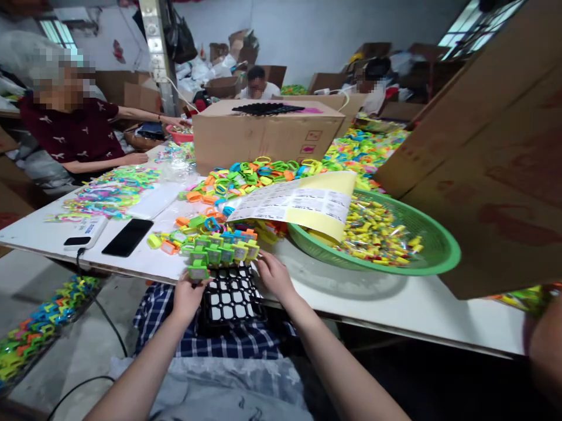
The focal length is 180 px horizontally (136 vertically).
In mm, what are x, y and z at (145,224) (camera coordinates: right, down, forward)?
(-410, 61, 469)

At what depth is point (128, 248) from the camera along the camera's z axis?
39.3 centimetres

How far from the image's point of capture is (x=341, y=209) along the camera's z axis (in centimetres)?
55.0

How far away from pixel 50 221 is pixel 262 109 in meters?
0.870

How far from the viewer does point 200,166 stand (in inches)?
29.28

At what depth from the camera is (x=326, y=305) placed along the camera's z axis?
0.447 meters

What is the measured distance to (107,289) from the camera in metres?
0.703

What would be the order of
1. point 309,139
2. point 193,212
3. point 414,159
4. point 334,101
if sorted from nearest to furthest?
point 193,212 → point 309,139 → point 414,159 → point 334,101

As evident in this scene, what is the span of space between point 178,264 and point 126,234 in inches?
8.22

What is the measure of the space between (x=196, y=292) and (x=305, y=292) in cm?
24.6

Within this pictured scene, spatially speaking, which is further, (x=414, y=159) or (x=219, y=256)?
(x=414, y=159)

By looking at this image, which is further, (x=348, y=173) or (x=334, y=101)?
(x=334, y=101)

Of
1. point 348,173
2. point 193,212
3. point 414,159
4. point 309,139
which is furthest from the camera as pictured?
point 414,159

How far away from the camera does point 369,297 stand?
504 millimetres

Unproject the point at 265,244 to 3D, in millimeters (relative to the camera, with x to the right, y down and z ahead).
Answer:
(-44, 128, 532)

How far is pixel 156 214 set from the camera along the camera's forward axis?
20.25 inches

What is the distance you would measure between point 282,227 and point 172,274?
348 mm

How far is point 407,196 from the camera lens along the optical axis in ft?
2.680

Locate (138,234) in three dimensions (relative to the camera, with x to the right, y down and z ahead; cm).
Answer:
(-40.4, 9.7, 43.2)

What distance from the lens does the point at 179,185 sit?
27.20 inches

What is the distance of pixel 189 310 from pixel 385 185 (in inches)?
36.33

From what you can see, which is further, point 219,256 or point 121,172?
point 121,172

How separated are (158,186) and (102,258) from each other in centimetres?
43.3
